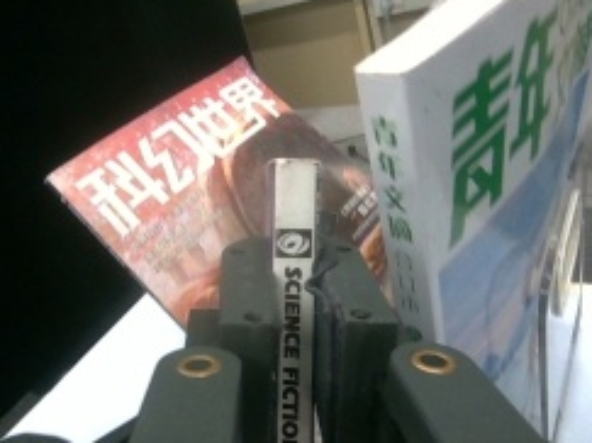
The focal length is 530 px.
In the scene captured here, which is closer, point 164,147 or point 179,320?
point 179,320

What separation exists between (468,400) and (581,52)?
0.749 feet

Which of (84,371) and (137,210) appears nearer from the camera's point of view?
(137,210)

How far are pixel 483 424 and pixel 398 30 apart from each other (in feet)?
5.33

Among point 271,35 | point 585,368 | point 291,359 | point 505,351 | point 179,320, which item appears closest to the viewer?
point 291,359

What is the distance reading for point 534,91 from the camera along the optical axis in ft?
0.68

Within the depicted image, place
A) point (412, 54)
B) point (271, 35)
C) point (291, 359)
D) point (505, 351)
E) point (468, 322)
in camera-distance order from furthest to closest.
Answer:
point (271, 35), point (505, 351), point (468, 322), point (412, 54), point (291, 359)

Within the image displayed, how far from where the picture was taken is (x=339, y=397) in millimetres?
86

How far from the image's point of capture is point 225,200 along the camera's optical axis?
1.087 feet

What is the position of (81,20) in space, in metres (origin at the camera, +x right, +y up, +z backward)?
(-0.499, 0.468, -1.202)

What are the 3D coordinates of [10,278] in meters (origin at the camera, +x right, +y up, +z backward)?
(-0.625, -0.125, -1.096)

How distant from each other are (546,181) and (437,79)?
4.56 inches

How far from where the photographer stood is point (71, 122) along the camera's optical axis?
1197 millimetres

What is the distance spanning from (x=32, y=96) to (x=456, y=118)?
1.17 meters

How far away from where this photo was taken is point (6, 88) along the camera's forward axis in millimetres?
1072

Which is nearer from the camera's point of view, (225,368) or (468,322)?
(225,368)

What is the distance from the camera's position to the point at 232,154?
35.2 cm

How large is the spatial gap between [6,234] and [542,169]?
1120 mm

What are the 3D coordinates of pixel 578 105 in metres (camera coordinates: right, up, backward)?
(0.134, 0.055, -0.271)

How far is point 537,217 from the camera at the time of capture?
246 millimetres

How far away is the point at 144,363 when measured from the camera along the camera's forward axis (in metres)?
0.47

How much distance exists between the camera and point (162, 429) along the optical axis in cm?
5.8

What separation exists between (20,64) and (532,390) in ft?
3.81
